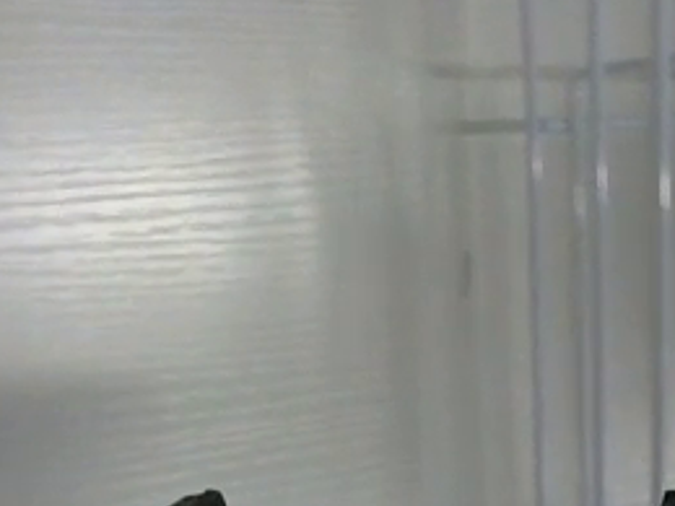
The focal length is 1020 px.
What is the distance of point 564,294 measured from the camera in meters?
0.304

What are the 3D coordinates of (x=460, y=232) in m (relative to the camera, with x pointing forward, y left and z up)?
(0.285, -0.035, 0.006)

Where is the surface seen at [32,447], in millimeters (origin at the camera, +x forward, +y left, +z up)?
(234, 67, -44)

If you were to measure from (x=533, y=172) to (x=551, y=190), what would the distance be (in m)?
0.014

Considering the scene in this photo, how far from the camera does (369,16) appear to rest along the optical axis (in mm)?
268

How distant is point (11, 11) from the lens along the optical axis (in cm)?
23.0

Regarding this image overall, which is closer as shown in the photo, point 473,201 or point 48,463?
point 48,463

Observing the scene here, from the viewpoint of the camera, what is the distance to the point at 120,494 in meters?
0.243

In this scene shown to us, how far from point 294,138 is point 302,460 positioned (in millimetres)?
82

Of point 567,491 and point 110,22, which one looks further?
point 567,491

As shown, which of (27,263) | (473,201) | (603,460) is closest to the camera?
(27,263)

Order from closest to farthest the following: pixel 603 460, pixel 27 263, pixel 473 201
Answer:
pixel 27 263
pixel 473 201
pixel 603 460

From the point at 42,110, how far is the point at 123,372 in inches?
2.35

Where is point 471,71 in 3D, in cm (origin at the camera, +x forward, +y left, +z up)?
(28.4, -3.7, 4.9)

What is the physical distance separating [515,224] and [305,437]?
0.286 feet

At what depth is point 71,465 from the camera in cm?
23.8

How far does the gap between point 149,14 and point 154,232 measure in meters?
0.048

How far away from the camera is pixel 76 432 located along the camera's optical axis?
238mm

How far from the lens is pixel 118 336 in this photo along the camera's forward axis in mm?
242

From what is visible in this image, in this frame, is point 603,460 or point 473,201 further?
point 603,460

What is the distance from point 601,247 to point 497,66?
65mm

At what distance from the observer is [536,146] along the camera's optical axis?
0.946ft

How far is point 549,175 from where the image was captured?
298 mm
